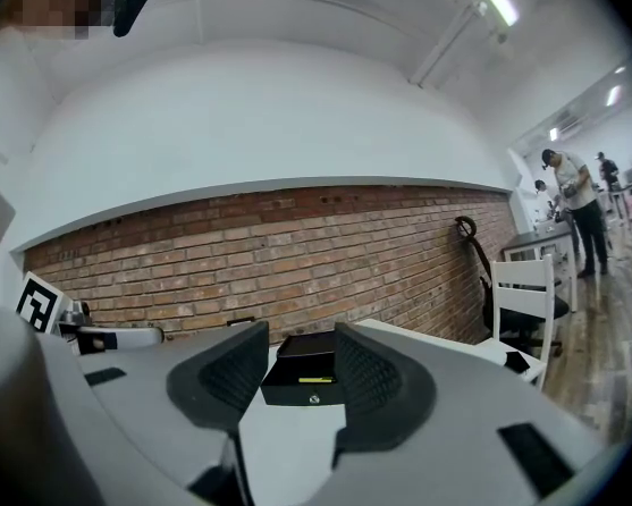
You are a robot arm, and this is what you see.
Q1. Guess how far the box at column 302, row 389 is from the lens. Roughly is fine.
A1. The box at column 302, row 389 sits about 12 in away.

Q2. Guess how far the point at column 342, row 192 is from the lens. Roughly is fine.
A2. The point at column 342, row 192 sits about 35 in away.

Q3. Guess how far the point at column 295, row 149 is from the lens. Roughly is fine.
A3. The point at column 295, row 149 sits about 28 in away.

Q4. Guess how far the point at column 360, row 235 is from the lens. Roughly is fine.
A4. The point at column 360, row 235 sits about 34 in away.

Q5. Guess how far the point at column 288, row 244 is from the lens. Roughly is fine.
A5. The point at column 288, row 244 sits about 30 in away.

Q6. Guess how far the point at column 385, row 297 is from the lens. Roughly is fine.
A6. The point at column 385, row 297 sits about 33 in away.

